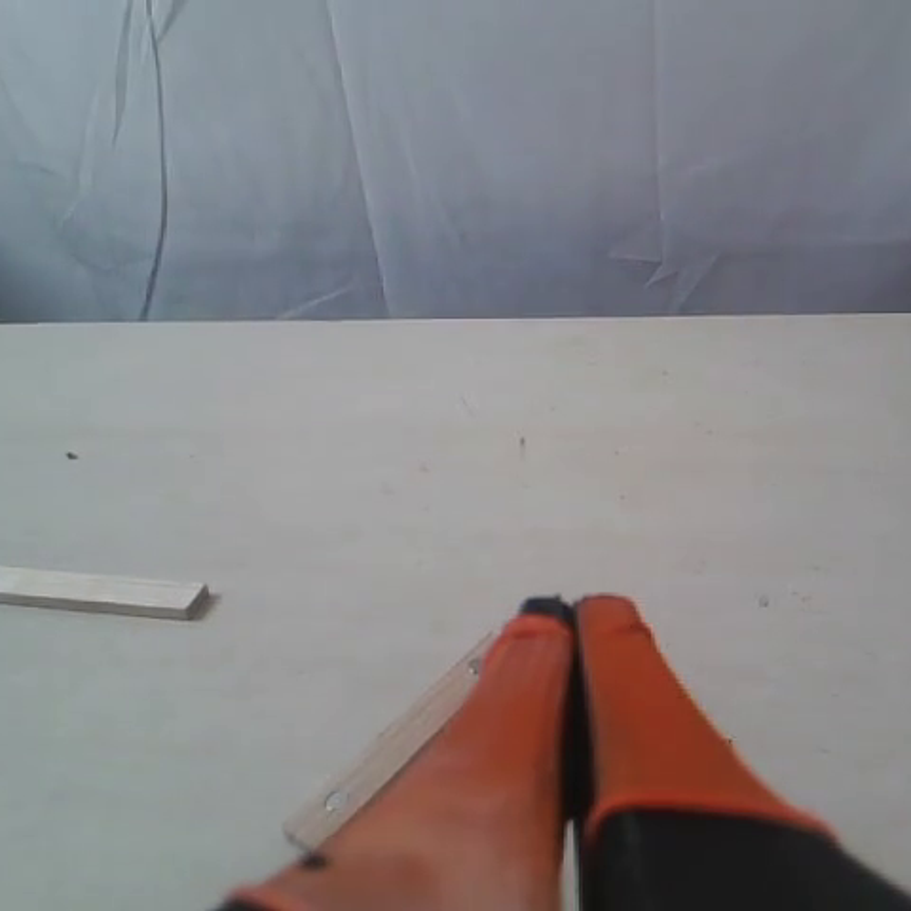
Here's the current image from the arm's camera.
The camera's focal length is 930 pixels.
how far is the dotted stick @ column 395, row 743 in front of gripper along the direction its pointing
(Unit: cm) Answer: It's 19.4 centimetres.
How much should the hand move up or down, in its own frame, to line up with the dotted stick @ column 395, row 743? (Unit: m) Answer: Move 0.172 metres down.
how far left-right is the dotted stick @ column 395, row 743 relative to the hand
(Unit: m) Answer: Just about 0.068 metres to the left.
